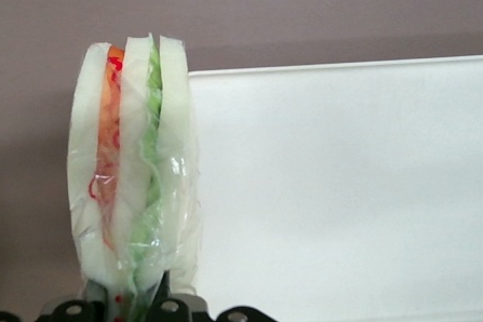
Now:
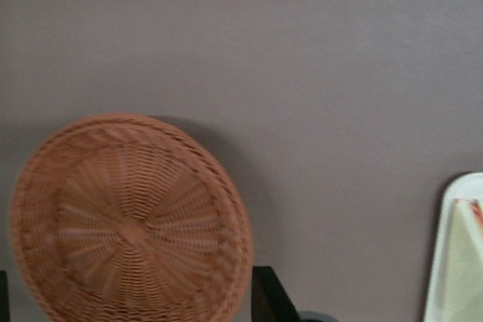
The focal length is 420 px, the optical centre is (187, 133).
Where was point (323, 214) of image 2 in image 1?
[27, 161]
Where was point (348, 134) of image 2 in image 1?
[34, 50]
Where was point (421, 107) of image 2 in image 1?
[114, 2]
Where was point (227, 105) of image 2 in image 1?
out of view
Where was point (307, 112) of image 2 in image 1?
out of view
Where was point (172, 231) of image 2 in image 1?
out of view
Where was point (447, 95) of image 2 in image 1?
out of view
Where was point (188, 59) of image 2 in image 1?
out of view
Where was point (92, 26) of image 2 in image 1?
out of view
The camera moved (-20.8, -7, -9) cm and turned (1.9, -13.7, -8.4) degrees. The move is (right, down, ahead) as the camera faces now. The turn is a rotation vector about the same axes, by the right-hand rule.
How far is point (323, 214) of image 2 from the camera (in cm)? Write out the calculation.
Same point in image 1: (27, 161)
Lens distortion: small
Without the rotation = (27, 161) rotated by (-1.9, 13.7, 8.4) degrees = (131, 158)
Disparity in x = 131 - 323 = -192 px
Pixels from centre = 131 - 187 = -56 px
Depth = (focal length · move right - pixels from centre · move ahead) / disparity = (420 · (-20.8) - (-56) · (-9)) / (-192) = (-8736 - 504) / (-192) = -9240 / (-192) = 48.1 cm
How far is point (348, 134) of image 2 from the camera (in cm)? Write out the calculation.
Same point in image 1: (34, 50)
Lens distortion: small
Without the rotation = (34, 50) rotated by (-1.9, 13.7, 8.4) degrees = (152, 55)
Disparity in x = 152 - 348 = -196 px
Pixels from centre = 152 - 187 = -35 px
Depth = (focal length · move right - pixels from centre · move ahead) / disparity = (420 · (-20.8) - (-35) · (-9)) / (-196) = (-8736 - 315) / (-196) = -9051 / (-196) = 46.2 cm
